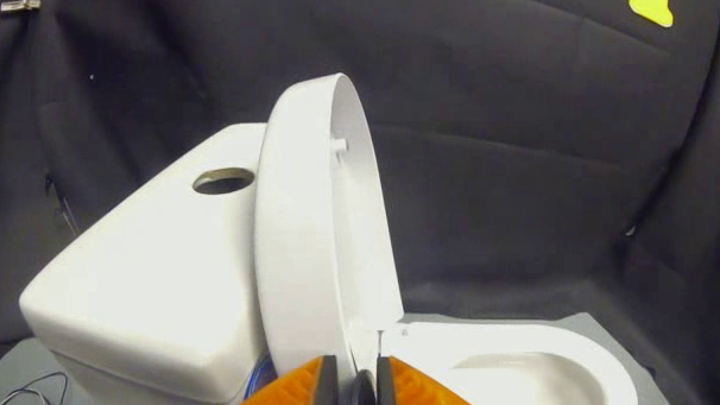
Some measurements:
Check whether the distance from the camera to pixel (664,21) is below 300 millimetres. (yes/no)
no

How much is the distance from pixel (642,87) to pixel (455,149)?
Roughly 546 millimetres.

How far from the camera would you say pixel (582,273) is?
Estimated at 1114 millimetres.

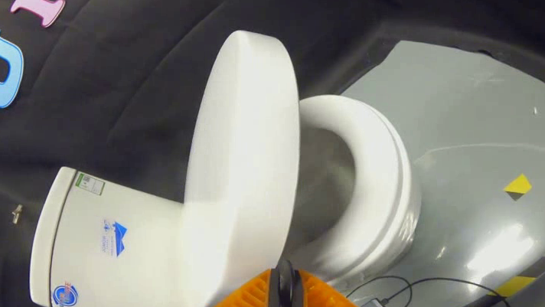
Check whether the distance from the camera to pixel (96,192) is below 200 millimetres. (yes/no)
no

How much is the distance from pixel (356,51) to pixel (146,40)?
Roughly 743 millimetres.

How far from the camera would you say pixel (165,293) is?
Estimated at 340 millimetres.

